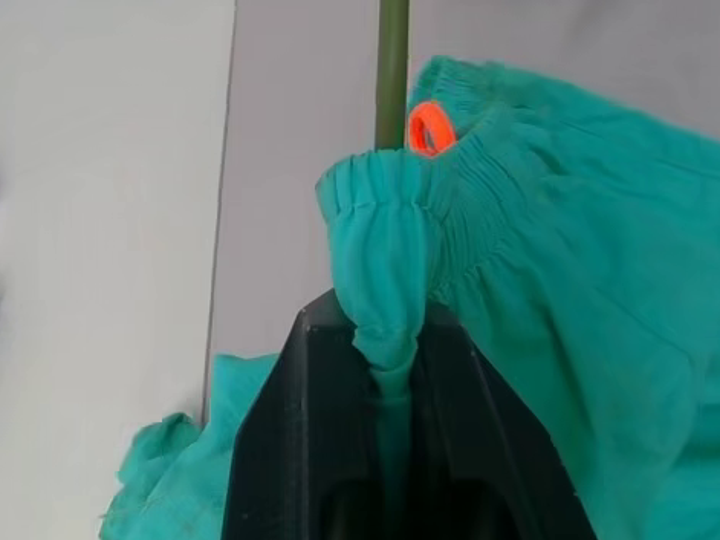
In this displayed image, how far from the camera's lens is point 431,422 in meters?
0.065

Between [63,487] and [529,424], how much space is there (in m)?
0.353

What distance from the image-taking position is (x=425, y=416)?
0.218 feet

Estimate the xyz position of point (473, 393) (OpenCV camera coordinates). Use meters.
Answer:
(0.012, 0.014, 0.068)

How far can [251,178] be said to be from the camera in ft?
1.206

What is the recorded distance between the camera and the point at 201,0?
0.430 meters

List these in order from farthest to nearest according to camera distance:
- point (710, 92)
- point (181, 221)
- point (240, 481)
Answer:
point (181, 221)
point (710, 92)
point (240, 481)

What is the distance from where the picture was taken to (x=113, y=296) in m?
0.374

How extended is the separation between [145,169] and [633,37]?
0.299 metres

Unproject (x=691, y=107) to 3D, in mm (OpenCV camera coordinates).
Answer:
(153, -75, 290)

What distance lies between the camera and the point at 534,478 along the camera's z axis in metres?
0.063

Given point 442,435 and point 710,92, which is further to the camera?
point 710,92

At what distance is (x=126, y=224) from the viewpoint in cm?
38.9

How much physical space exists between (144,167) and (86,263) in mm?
76

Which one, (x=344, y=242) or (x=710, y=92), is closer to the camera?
(x=344, y=242)

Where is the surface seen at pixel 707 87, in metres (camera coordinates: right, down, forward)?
(0.160, -0.085, 0.292)

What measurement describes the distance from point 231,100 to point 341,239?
34.5 cm

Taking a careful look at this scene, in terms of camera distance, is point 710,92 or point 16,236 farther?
point 16,236

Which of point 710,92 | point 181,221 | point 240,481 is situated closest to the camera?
point 240,481

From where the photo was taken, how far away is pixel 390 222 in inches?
2.93

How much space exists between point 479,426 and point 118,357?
337mm

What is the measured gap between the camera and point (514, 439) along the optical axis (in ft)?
0.216

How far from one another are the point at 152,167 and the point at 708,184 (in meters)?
0.318
